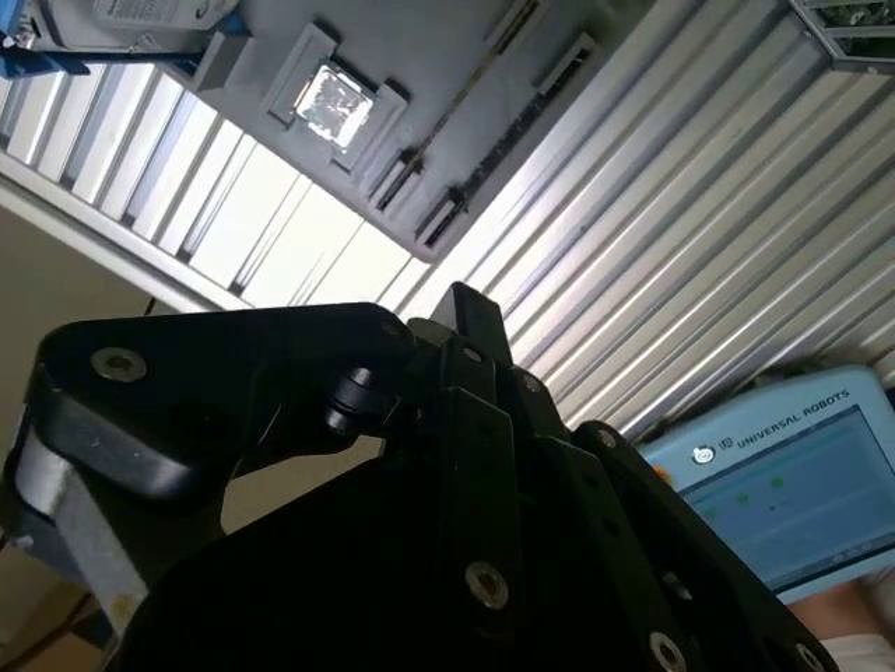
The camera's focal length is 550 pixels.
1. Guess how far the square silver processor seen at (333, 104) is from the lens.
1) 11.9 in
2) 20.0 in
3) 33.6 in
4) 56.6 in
1
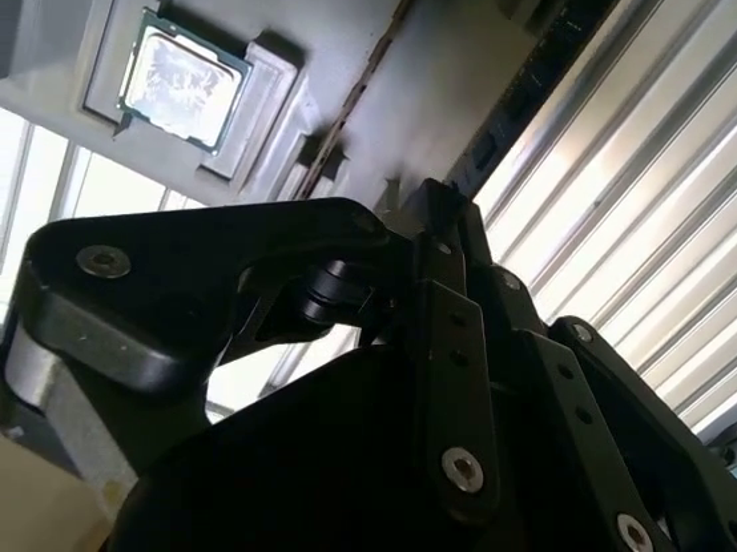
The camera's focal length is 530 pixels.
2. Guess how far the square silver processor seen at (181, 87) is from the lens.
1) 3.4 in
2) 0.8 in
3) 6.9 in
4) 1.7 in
3
